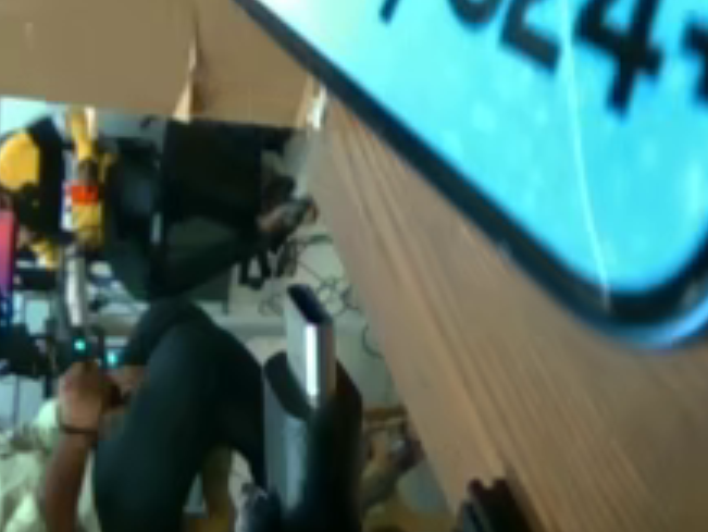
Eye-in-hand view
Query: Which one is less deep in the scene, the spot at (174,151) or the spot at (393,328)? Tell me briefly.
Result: the spot at (393,328)
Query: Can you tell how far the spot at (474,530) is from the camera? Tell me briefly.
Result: Roughly 0.517 m.
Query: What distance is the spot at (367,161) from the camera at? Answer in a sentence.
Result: It's about 0.734 m away.
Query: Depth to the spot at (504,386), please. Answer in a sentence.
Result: It's 0.539 m away.
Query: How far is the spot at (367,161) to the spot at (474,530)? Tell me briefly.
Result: Approximately 0.298 m.
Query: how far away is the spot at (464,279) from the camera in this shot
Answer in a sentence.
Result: It's roughly 0.583 m from the lens.
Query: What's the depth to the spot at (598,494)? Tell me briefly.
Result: Depth: 0.458 m.
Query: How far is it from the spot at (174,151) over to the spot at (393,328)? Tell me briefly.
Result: ~2.064 m
